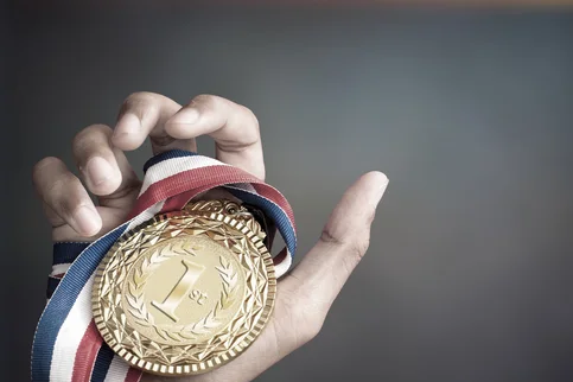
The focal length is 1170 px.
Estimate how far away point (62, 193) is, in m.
0.439
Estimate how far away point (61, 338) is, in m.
0.433
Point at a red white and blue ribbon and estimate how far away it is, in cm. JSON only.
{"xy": [75, 273], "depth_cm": 43.8}
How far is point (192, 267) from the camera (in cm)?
44.2
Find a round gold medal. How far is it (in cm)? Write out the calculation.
Position in the image: (186, 288)
Opposite edges: (108, 343), (262, 236)
Span in the image = sqrt((262 - 108)^2 + (343 - 236)^2) = 188 px
Physical span ≈ 7.0 cm
Depth = focal length * physical span / span in the image = 1170 * 7.0 / 188 = 43.6 cm
